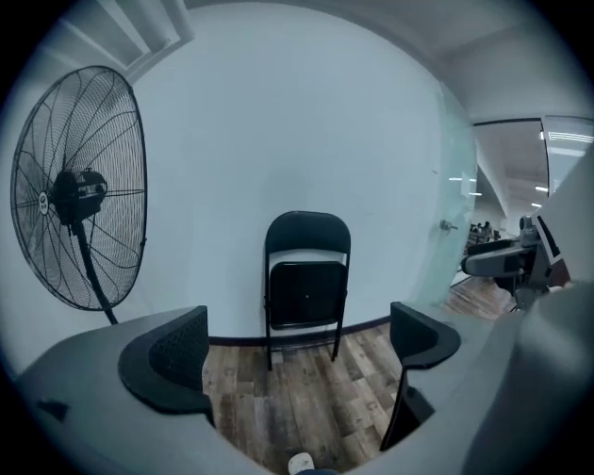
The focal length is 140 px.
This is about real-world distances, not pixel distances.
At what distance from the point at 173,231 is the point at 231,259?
34.0 centimetres

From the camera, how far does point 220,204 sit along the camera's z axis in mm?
615

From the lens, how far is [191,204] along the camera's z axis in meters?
0.58

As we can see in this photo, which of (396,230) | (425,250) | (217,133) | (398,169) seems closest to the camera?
(217,133)

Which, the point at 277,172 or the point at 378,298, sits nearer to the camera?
the point at 277,172

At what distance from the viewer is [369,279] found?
35.98 inches

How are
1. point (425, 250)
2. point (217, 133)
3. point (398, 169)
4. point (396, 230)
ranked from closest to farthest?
point (217, 133) < point (398, 169) < point (396, 230) < point (425, 250)

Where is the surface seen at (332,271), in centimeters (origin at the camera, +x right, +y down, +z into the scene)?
(18.5, 18.1, 72.3)

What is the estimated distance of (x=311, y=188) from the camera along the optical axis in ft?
2.22

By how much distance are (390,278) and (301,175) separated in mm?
991

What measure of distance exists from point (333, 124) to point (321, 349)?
145.2 centimetres

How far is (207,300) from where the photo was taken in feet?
2.39

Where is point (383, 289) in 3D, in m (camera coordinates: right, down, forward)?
(0.678, 0.414, 0.983)

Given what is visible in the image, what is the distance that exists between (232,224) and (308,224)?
367 mm

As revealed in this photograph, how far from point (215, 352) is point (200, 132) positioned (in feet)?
4.38

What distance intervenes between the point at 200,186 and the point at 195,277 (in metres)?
0.48

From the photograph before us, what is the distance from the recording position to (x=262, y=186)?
24.83 inches

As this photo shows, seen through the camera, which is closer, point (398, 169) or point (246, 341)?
point (398, 169)

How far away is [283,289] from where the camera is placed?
69.6cm

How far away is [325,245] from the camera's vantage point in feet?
2.36

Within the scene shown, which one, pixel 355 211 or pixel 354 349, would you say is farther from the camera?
pixel 354 349

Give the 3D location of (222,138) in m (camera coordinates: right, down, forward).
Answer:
(-0.343, -0.454, 0.534)

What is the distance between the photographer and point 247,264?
0.72 meters
